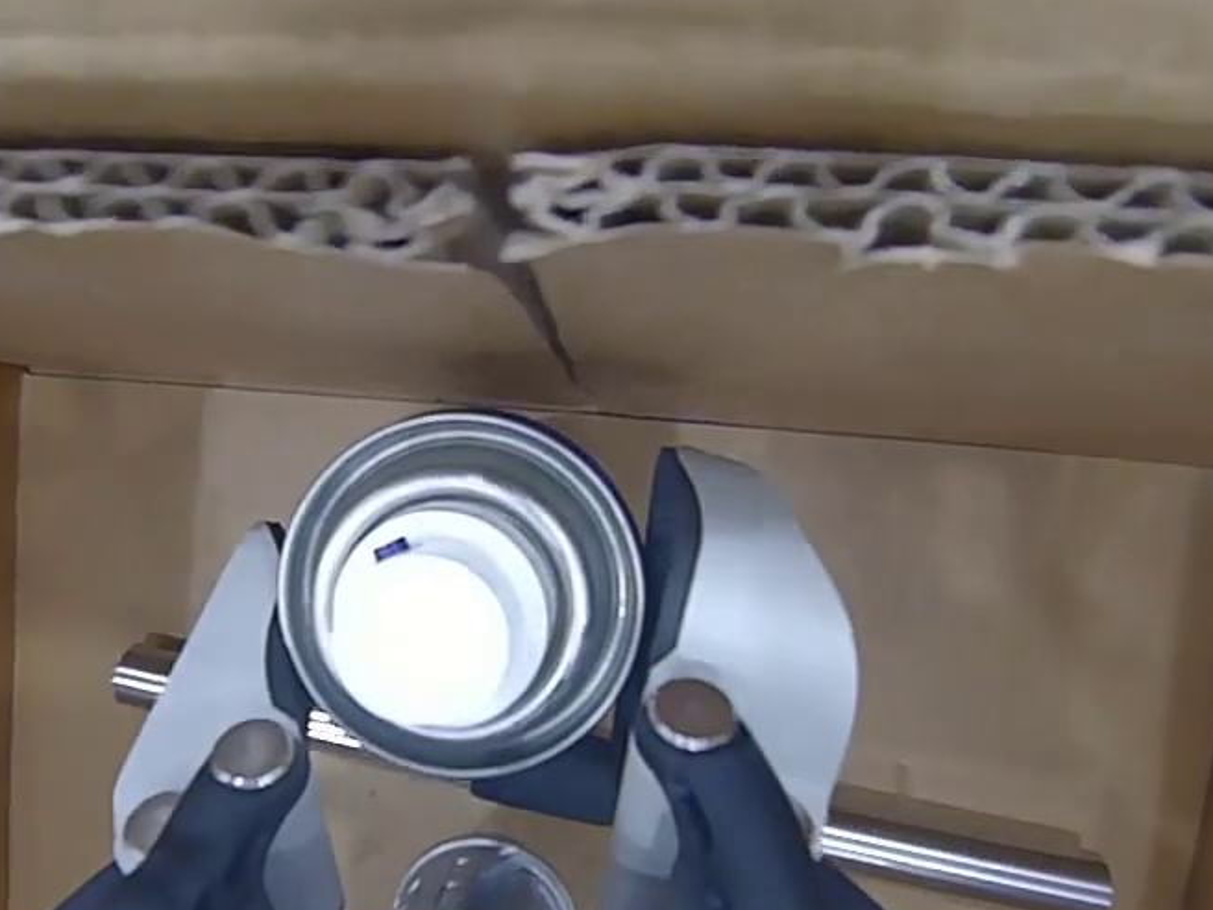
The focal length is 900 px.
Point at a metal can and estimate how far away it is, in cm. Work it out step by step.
Position in the image: (465, 563)
Edge pixels: (461, 411), (461, 777)
Apparent size = 777 − 411 = 366 px
Actual size ≈ 4.2 cm
Depth = focal length × actual size ÷ apparent size = 900 × 4.2 ÷ 366 = 10.3 cm
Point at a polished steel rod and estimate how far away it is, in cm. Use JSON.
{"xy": [999, 873], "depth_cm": 18.9}
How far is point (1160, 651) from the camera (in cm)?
19.1
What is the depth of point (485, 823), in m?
0.215
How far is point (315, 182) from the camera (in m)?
0.061
